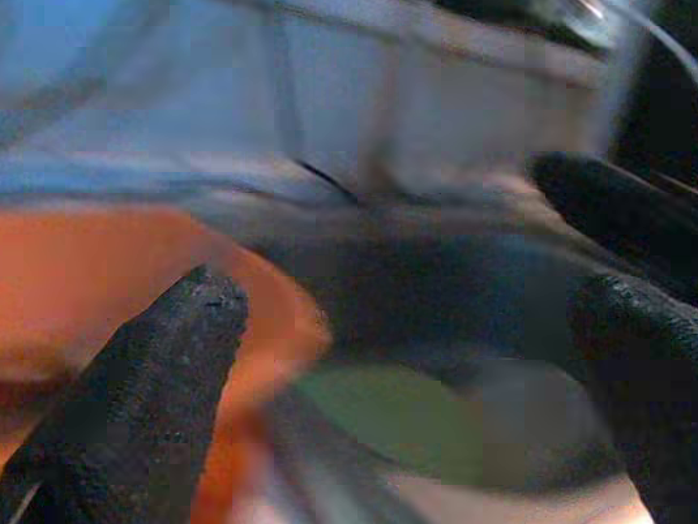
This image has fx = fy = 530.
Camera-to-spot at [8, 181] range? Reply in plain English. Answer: The estimated depth of the spot at [8, 181] from the camera is 43.6 centimeters.
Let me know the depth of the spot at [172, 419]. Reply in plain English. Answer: The spot at [172, 419] is at a depth of 7.1 centimeters.
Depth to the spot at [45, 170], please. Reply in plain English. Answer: The estimated depth of the spot at [45, 170] from the camera is 45.2 centimeters.
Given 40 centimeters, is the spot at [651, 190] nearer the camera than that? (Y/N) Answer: Y.
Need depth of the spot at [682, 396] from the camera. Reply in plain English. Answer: The range from the camera to the spot at [682, 396] is 7.0 centimeters.
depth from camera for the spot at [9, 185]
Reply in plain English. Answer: The distance from the camera to the spot at [9, 185] is 43.6 centimeters.
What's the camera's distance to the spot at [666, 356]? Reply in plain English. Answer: The z-distance from the camera to the spot at [666, 356] is 7.4 centimeters.
